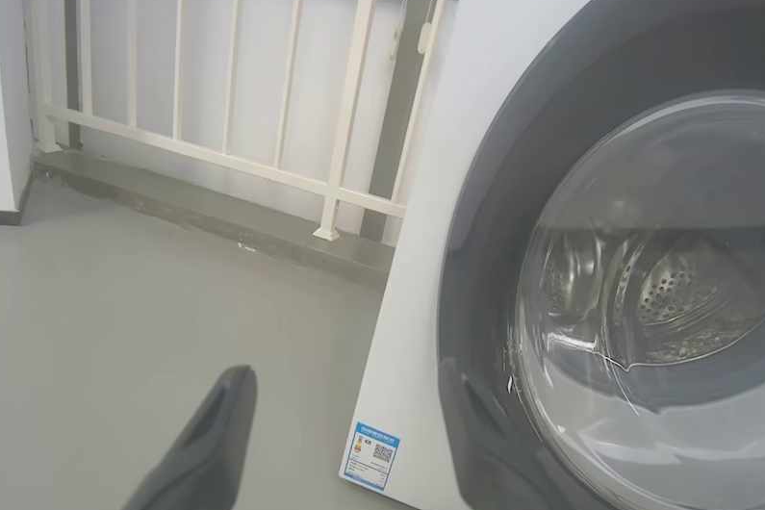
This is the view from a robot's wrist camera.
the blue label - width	6 cm
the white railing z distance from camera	132 cm
